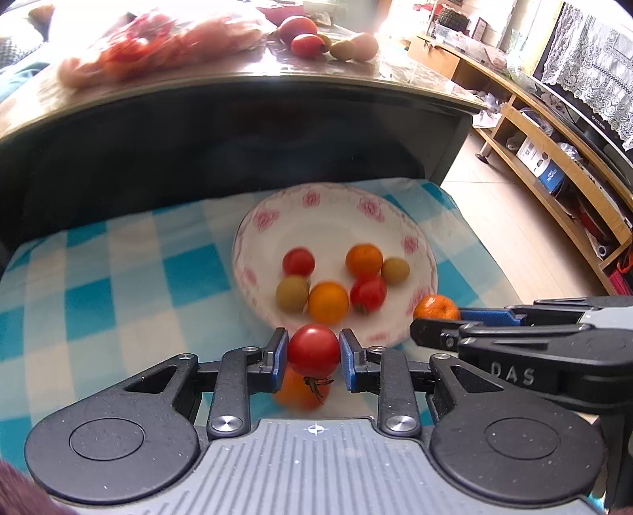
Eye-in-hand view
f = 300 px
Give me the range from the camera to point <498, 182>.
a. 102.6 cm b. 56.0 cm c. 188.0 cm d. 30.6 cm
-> a
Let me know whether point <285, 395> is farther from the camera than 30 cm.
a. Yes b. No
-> b
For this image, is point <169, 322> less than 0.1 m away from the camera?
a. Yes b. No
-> b
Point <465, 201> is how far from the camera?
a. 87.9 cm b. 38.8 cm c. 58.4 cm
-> a
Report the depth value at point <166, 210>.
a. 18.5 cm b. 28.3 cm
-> b
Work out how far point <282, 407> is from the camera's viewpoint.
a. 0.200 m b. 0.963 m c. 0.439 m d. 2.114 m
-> a
